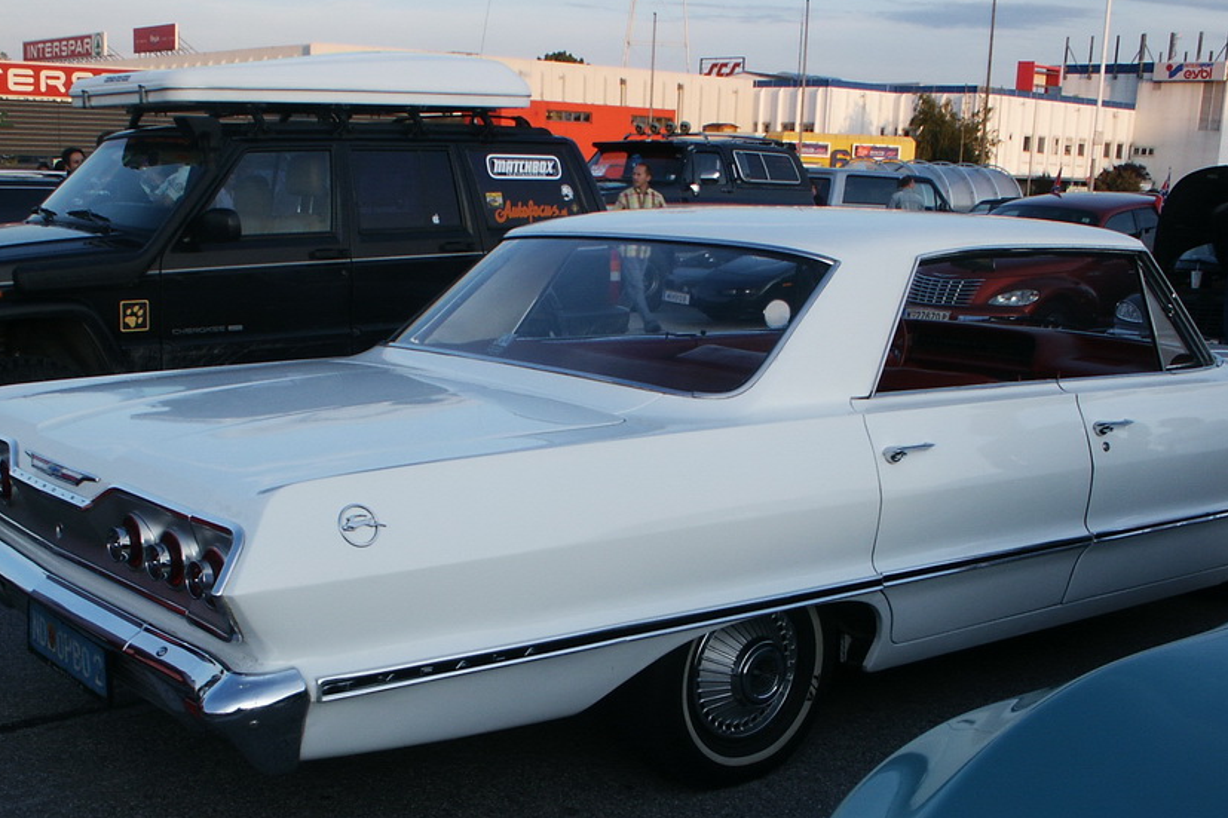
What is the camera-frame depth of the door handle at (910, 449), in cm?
390.1
